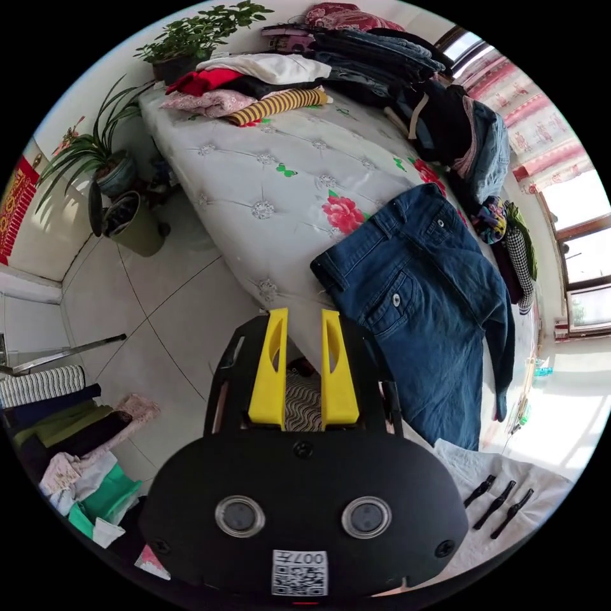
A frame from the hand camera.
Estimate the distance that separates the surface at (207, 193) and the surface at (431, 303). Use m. 0.389 m
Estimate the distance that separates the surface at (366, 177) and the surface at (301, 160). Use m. 0.128 m
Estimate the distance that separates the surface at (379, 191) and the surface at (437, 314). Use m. 0.250 m
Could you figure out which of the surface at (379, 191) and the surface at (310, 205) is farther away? the surface at (379, 191)
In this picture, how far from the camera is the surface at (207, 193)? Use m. 0.212 m
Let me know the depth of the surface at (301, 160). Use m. 0.249 m
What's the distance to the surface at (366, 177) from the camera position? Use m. 0.281 m
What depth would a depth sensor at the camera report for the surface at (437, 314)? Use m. 0.247 m
